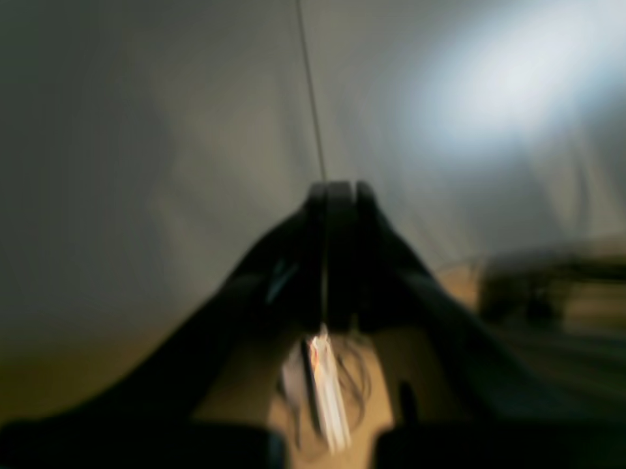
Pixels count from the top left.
> i need the depth for the spot at [57, 59]
(Unit: inches)
Around 7.7 inches.
> From this vantage point, how far off is the spot at [272, 42], in inches?
Around 9.3 inches.
> Estimate how far from the lens the spot at [102, 307] is. (Unit: inches)
Around 7.0 inches.
> the spot at [333, 95] further from lens than the spot at [6, 317]
Yes.
